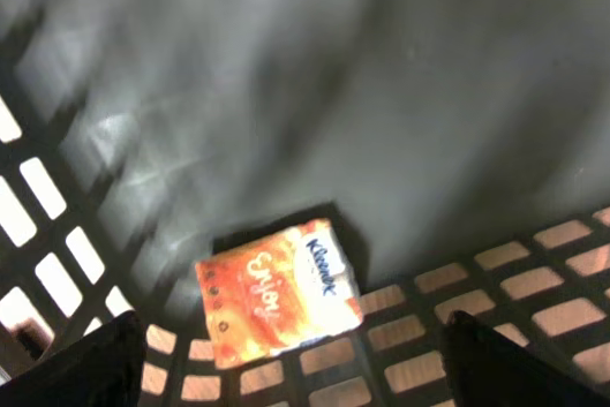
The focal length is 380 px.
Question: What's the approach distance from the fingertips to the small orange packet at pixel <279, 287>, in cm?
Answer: 7.6 centimetres.

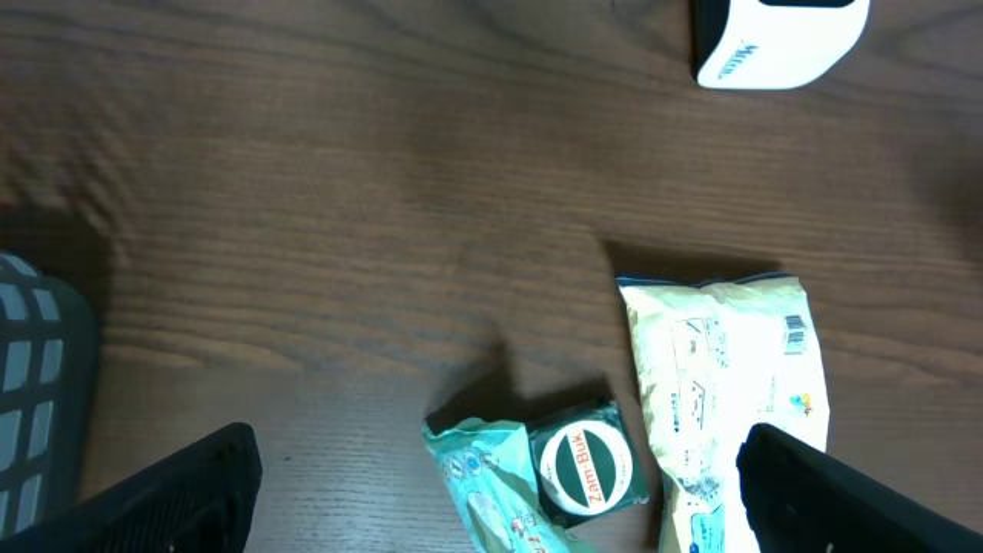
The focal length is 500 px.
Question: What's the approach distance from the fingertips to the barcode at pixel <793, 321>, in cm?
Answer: 18.2 centimetres.

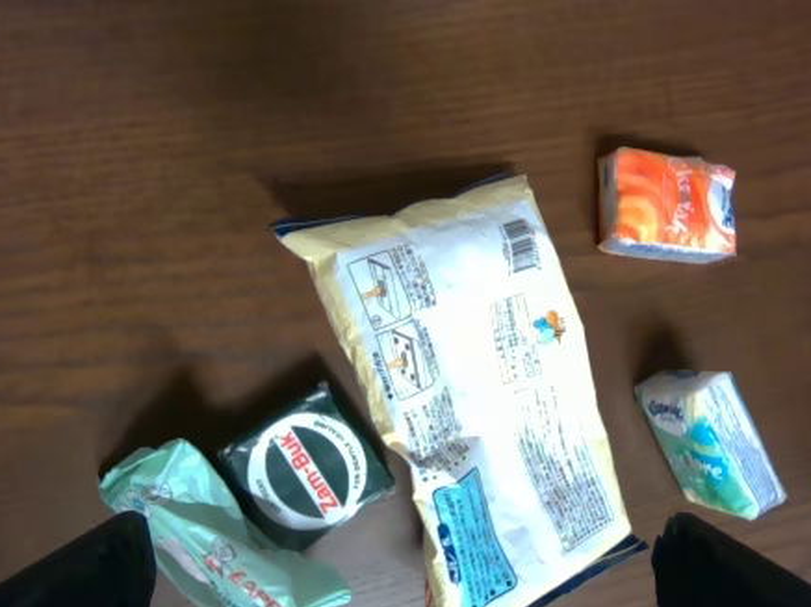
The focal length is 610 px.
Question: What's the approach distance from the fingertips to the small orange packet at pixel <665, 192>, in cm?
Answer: 24.1 centimetres.

